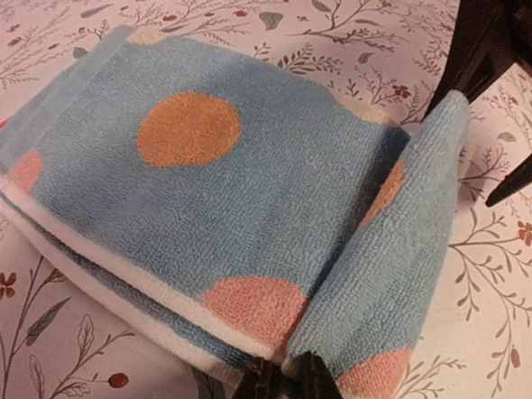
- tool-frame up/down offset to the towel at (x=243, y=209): up 4.0 cm
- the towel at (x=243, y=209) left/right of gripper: left
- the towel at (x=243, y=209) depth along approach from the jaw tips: 3.8 cm
